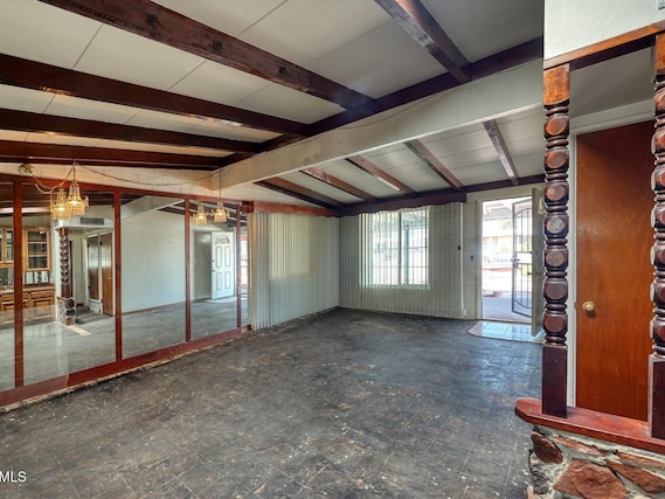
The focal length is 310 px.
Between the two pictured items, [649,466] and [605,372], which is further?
[605,372]

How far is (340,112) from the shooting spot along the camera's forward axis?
3246 mm

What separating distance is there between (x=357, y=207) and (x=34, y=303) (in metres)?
5.98

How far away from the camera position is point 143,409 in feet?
9.50

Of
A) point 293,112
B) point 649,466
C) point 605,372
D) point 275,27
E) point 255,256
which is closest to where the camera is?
point 649,466

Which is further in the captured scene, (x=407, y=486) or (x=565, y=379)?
(x=407, y=486)

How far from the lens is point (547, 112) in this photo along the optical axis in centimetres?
149

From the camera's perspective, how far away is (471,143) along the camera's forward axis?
159 inches

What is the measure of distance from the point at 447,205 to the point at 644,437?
5.60 meters

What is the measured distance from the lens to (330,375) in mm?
3730

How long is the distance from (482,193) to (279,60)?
5.22 metres

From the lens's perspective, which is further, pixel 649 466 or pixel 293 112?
pixel 293 112

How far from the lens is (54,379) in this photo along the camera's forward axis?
3256 millimetres

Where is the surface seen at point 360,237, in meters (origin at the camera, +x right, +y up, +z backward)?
(0.65, 0.28, -7.56)

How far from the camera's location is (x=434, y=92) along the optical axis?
2698mm

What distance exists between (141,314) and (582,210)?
24.8 ft

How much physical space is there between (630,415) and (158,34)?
3.63 meters

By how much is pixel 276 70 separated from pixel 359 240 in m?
5.61

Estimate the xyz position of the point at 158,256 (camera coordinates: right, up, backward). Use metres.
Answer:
(-4.23, -0.17, -7.41)

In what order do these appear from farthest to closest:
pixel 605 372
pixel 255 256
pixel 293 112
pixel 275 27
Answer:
pixel 255 256 > pixel 293 112 > pixel 605 372 > pixel 275 27

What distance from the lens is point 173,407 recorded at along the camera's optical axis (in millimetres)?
2942

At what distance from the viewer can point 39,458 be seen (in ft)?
7.12

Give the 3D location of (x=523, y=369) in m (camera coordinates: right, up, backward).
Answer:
(2.27, -1.44, -3.89)
